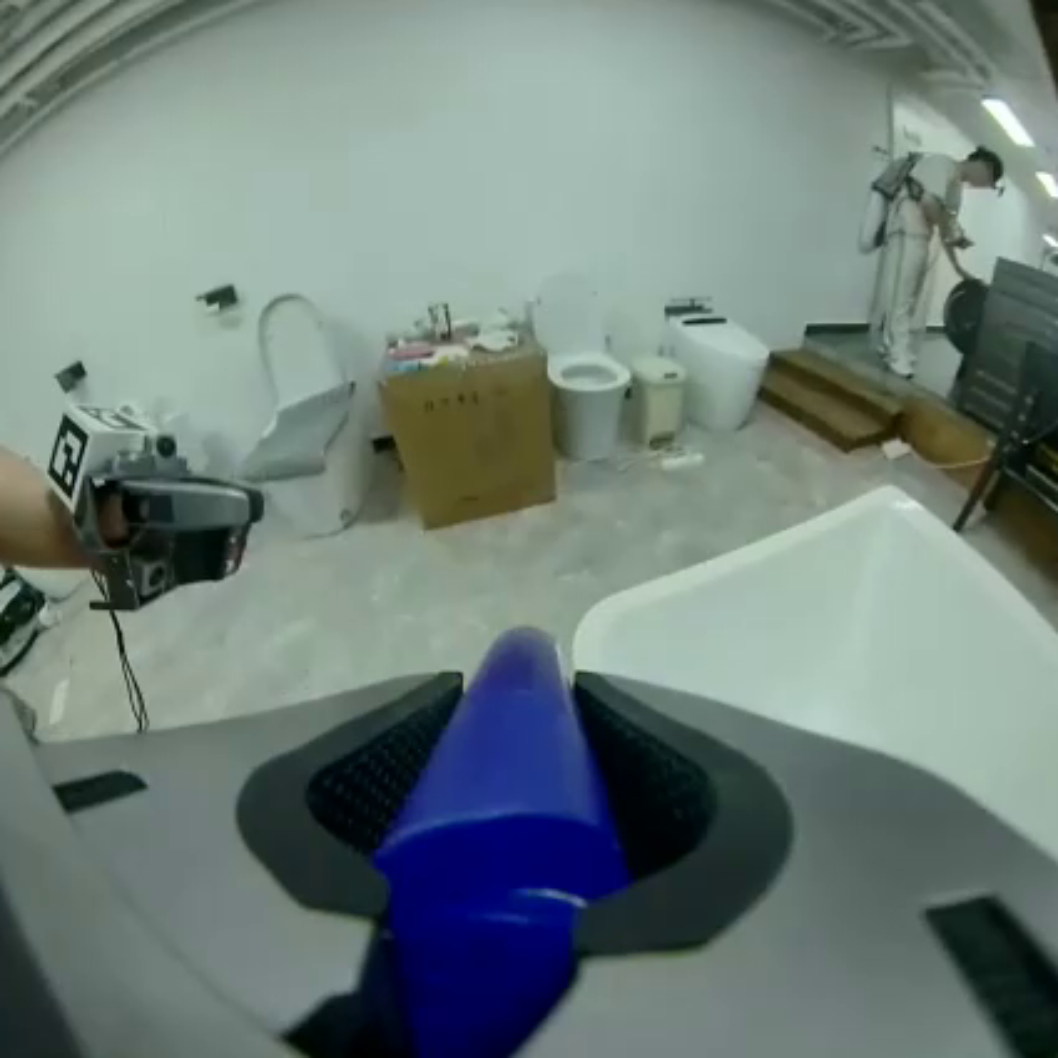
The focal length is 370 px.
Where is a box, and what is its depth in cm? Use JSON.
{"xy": [471, 431], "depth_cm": 128.4}
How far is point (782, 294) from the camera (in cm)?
202.7
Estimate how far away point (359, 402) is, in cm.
187.5
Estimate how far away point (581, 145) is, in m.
1.398
